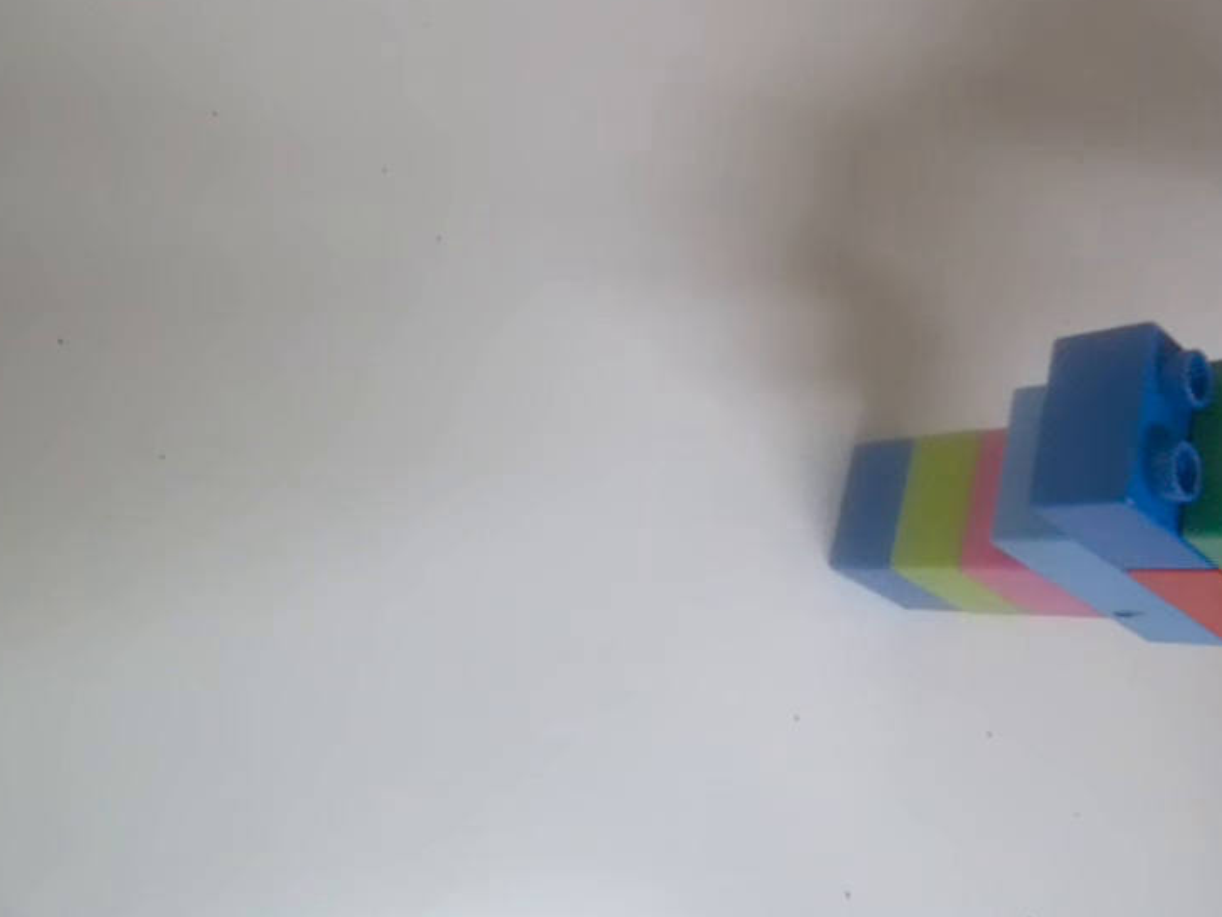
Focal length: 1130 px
On the horizontal interval spanning the centers of the blue brick at (x=881, y=465) and the blue building block at (x=1118, y=472), which end, right or left, is the blue brick at (x=881, y=465) at?
left
Looking from the camera, on which side of the blue building block at (x=1118, y=472) would you find the blue brick at (x=881, y=465), right or left?
left
